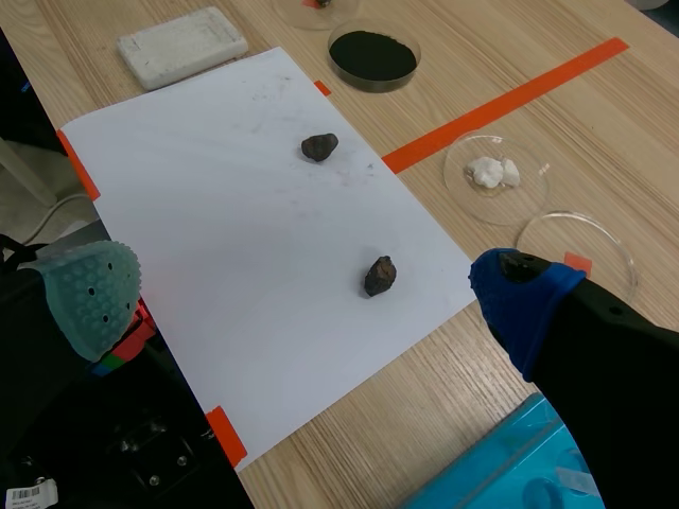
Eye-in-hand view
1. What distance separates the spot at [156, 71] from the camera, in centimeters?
~35.1 centimeters
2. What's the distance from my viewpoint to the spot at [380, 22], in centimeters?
~42.0 centimeters
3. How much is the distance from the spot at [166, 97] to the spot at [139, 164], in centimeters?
~7.2 centimeters
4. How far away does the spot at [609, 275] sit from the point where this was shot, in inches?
~12.3 inches
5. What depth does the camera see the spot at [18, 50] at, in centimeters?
~37.1 centimeters
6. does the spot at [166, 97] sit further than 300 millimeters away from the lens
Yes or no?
yes
